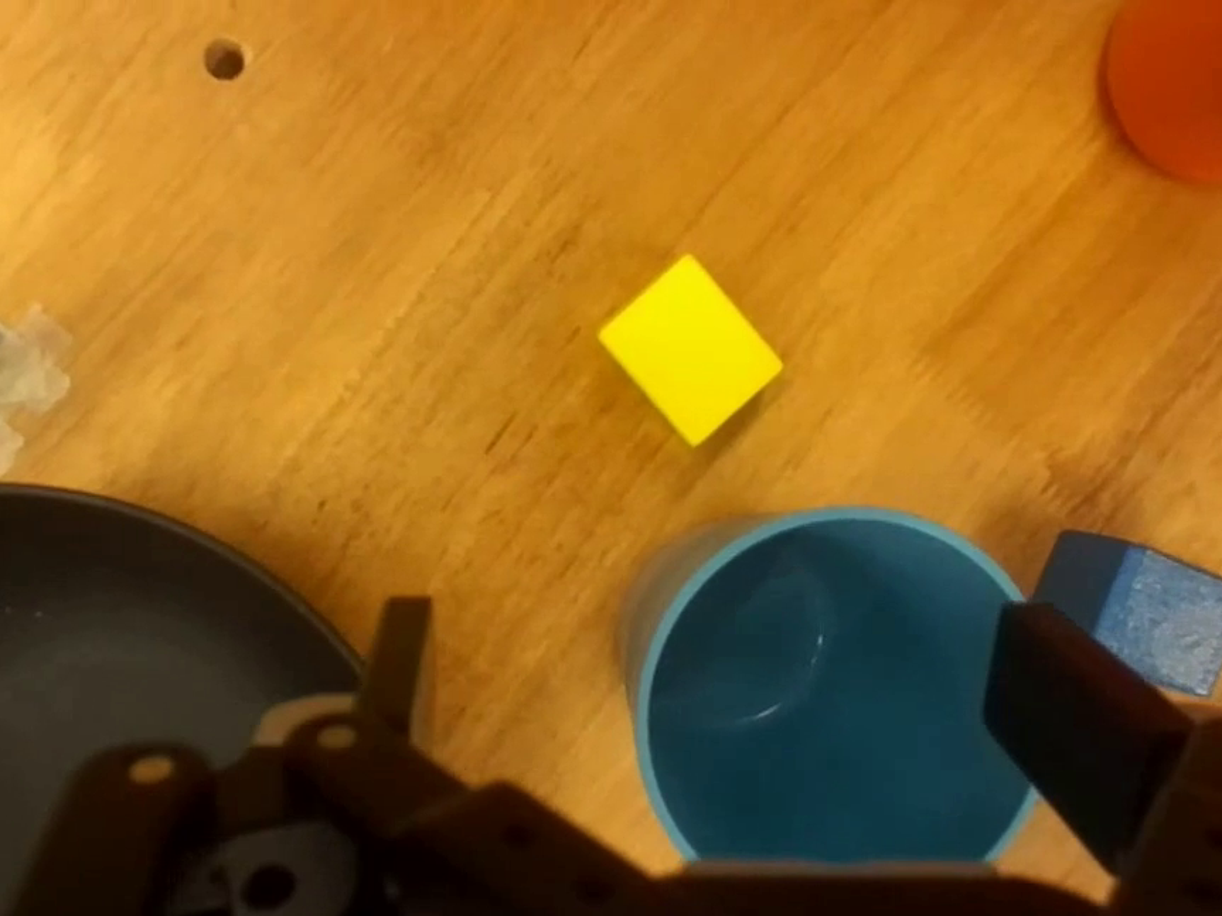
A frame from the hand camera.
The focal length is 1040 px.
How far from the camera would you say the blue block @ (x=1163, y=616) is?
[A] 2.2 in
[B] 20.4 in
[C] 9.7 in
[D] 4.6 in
C
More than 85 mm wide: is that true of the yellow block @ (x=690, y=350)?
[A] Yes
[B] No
B
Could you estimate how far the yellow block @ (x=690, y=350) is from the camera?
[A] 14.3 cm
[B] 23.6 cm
B
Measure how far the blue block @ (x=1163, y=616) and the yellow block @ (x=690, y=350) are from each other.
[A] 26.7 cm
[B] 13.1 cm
B
